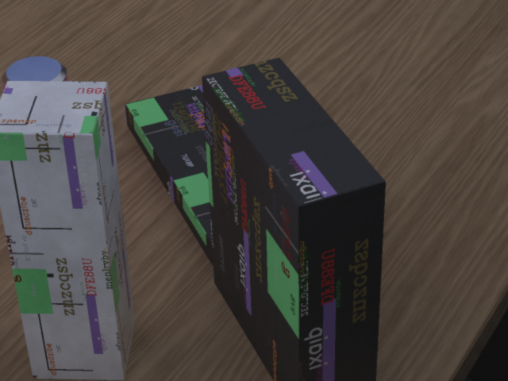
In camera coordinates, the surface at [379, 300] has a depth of 838 millimeters.
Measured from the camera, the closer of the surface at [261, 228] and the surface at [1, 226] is the surface at [261, 228].
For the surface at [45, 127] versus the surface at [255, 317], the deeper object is the surface at [255, 317].
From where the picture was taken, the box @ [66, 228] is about 830 millimeters away.
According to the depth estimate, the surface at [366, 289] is 827 millimeters from the camera.
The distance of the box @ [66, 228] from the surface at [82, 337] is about 102 millimeters.
